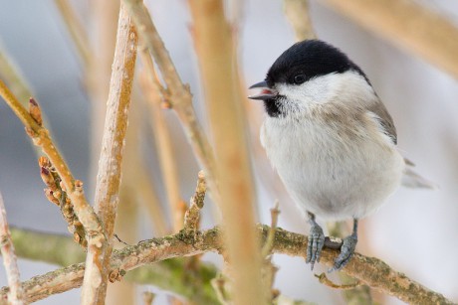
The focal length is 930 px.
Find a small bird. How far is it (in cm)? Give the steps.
Position in the image: (330, 139)
Edges: (300, 42), (349, 258)
Apparent span = √((349 − 300)² + (258 − 42)²) = 221 px
Actual span ≈ 7.7 cm
Distance = focal length × actual span ÷ apparent span = 930 × 7.7 ÷ 221 = 32.4 cm
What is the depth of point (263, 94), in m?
0.323
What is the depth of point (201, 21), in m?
0.181
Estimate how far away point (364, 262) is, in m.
0.299
